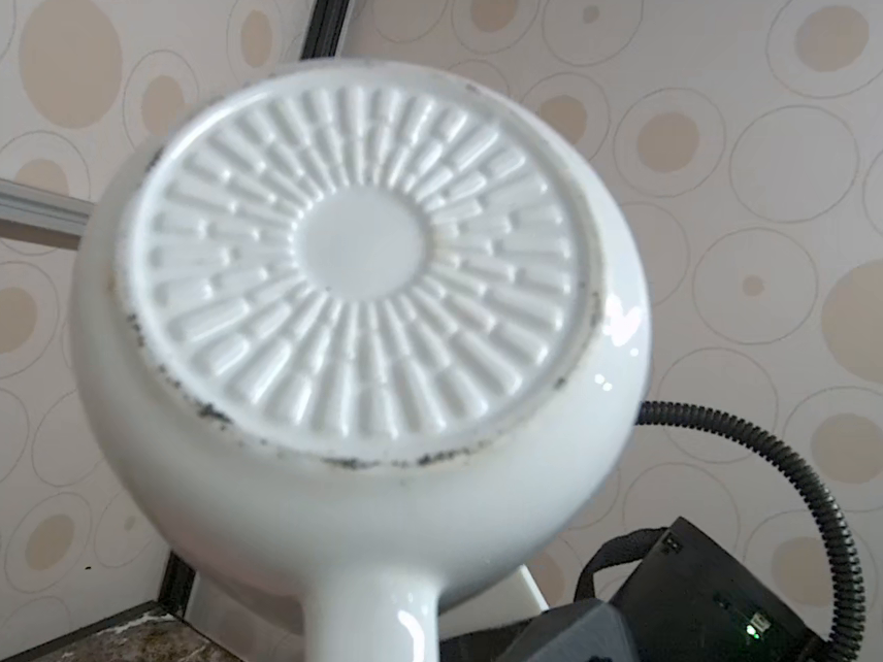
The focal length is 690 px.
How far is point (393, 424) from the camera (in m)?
0.084
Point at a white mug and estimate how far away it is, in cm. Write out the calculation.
Position in the image: (364, 293)
Opposite edges: (201, 572), (646, 379)
Size in pixels = √((646 − 201)² + (572 − 379)²) = 485 px
Physical size ≈ 6.3 cm
Distance from the camera = focal length × physical size ÷ size in pixels = 690 × 6.3 ÷ 485 = 9.0 cm
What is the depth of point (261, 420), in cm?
8.3
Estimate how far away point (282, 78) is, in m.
0.108
